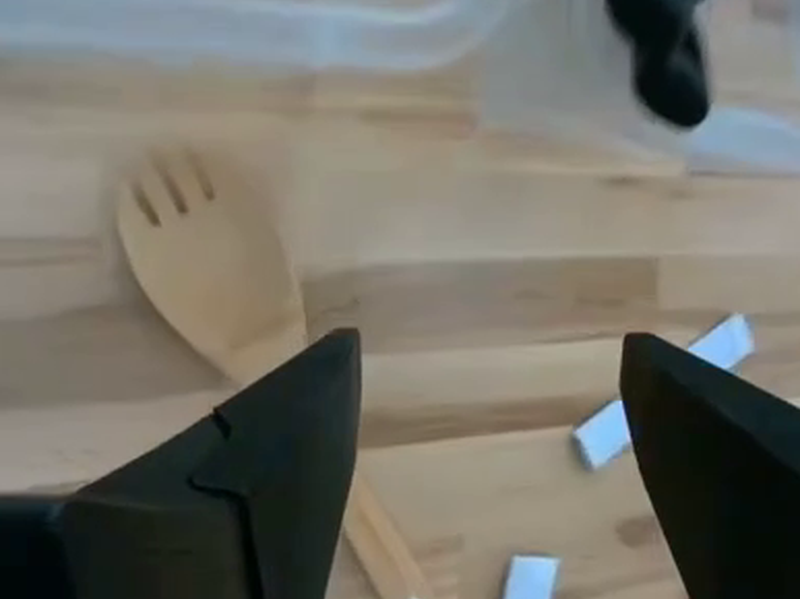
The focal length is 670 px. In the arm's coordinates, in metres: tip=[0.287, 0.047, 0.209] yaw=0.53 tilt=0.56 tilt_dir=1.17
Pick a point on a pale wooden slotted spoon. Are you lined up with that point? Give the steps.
Pale wooden slotted spoon: pixel (205, 259)
Where the gripper would land: (245, 285)
Error right in the picture ≈ -0.016 m
Error up in the picture ≈ 0.012 m
Picture right, in the arm's axes = (cos(yaw), sin(yaw)) = (cos(0.53), sin(0.53)) = (0.863, 0.506)
Picture up, in the arm's axes = (-sin(yaw), cos(yaw)) = (-0.506, 0.863)
Move = error right × picture right + error up × picture up = -0.016 × (0.863, 0.506) + 0.012 × (-0.506, 0.863) = (-0.020, 0.002) m
Goal = tip + move = (0.287, 0.047) + (-0.020, 0.002) = (0.267, 0.049) m
Length of the move = √((-0.020)² + 0.002²) = 0.02010 m
Lined up (within 0.02 m)? 0.02010 ≥ 0.02, so no
